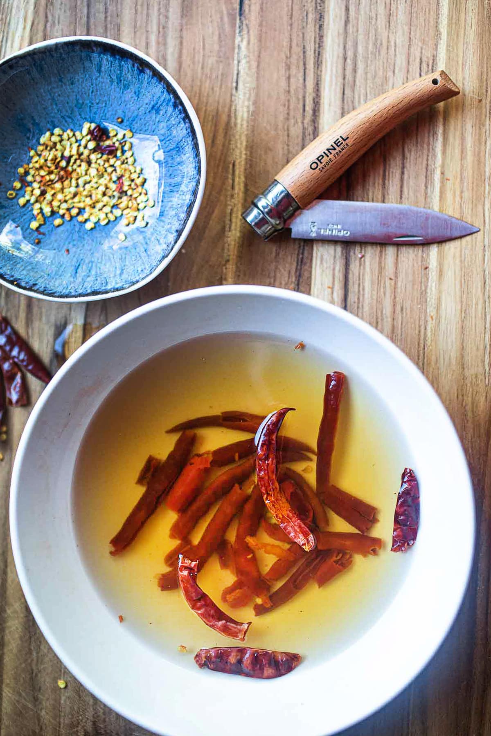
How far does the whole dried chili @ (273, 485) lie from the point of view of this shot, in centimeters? About 35.8 centimeters.
